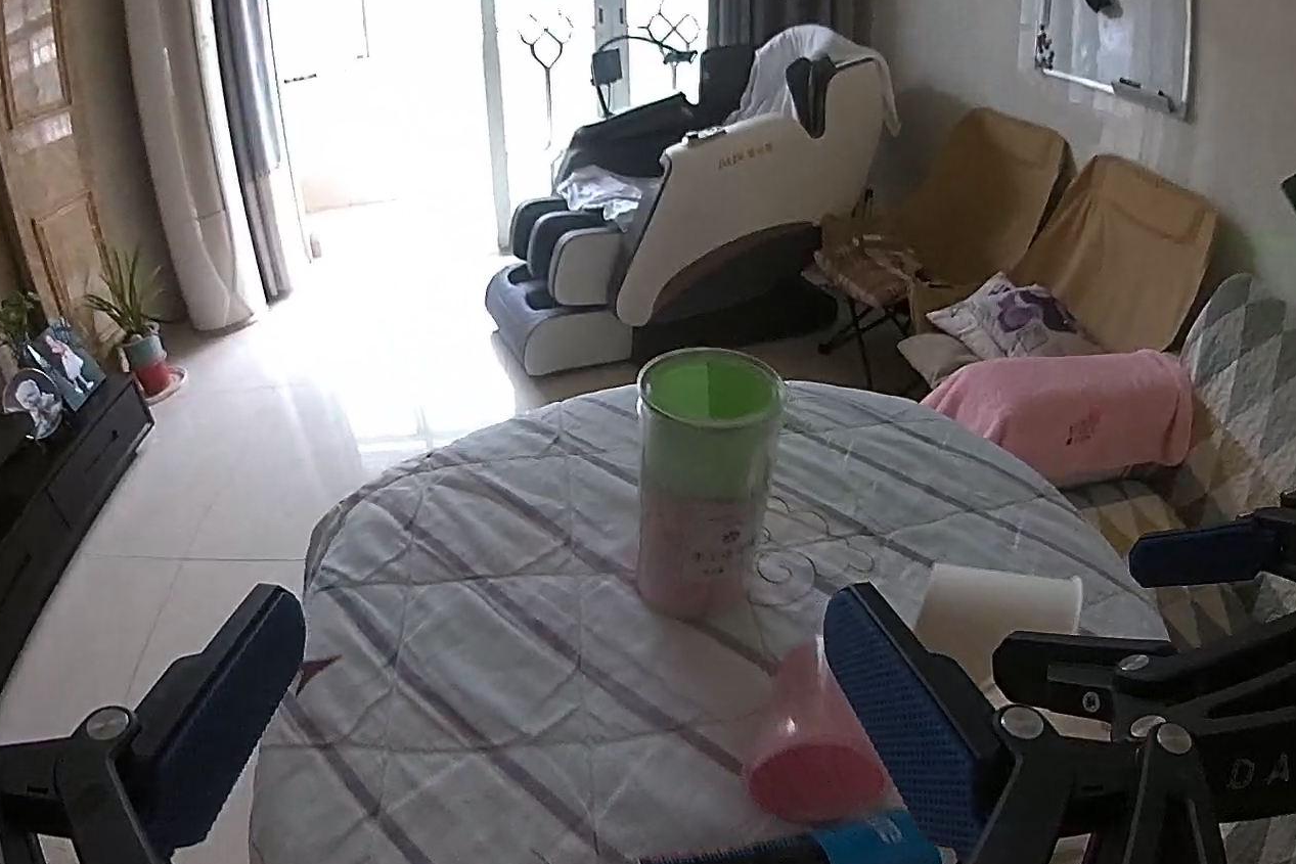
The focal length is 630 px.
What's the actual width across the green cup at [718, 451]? 61 mm
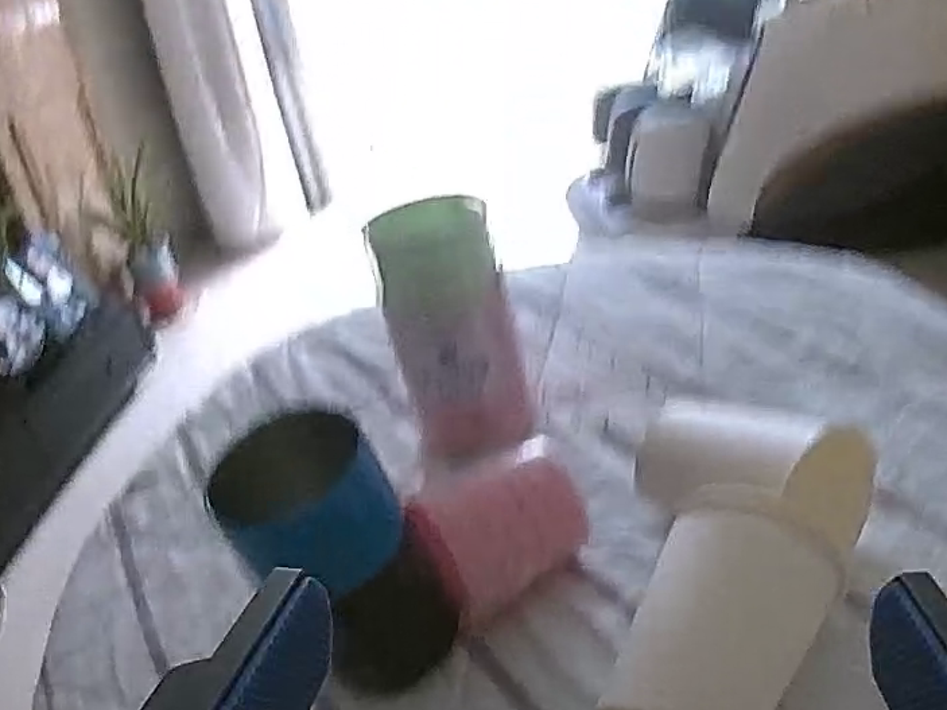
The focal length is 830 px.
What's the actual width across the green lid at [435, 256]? 55 mm
